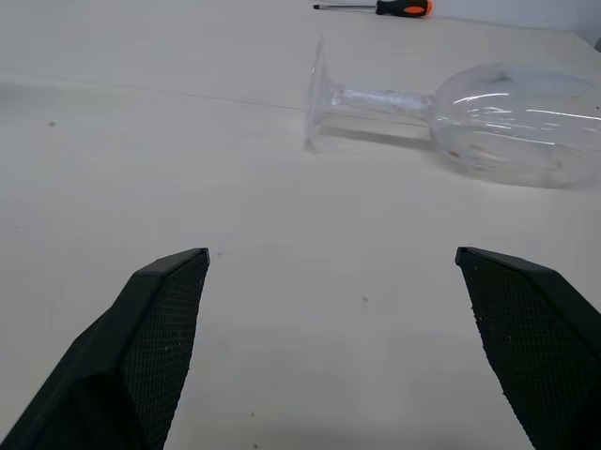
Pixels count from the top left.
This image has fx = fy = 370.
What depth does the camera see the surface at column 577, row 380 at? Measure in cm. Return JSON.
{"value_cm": 6.0}
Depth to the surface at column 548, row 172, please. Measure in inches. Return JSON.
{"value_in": 9.9}
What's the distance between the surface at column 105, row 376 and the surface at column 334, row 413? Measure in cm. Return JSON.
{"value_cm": 10.3}
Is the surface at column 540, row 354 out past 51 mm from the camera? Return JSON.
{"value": true}
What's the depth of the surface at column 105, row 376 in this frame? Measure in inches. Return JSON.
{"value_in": 2.2}
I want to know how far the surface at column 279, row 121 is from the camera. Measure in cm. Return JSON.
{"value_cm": 29.3}
